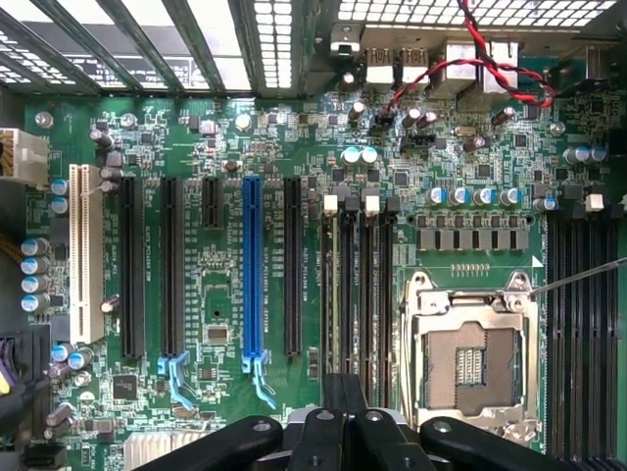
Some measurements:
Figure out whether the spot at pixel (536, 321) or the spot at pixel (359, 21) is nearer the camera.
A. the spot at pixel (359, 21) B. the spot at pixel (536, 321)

A

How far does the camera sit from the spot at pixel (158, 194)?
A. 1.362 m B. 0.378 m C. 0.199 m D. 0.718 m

C

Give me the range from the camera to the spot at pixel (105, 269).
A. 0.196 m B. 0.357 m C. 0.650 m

A

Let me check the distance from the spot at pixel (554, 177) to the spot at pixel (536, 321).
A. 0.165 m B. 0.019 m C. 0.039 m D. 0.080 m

D

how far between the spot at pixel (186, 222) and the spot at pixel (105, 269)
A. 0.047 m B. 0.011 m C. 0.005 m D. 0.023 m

A

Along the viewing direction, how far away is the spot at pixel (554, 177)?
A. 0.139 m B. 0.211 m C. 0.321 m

B

